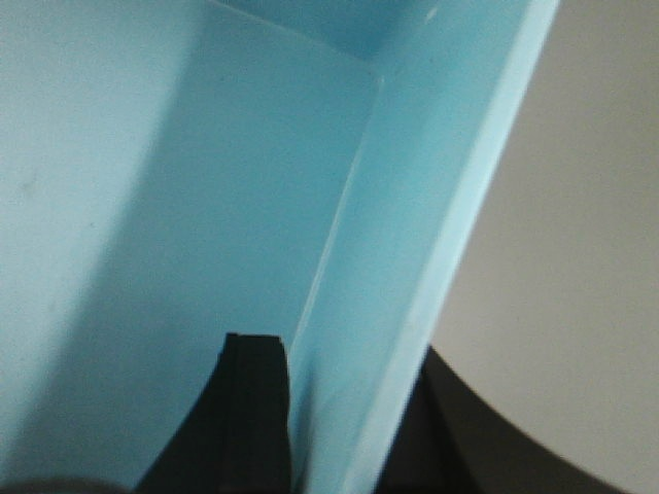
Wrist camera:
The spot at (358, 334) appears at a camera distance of 4.2 in.
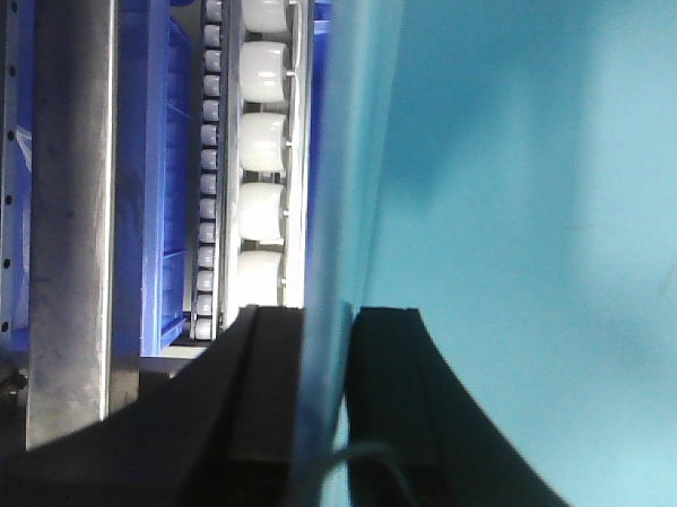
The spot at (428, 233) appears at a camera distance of 8.0 in.
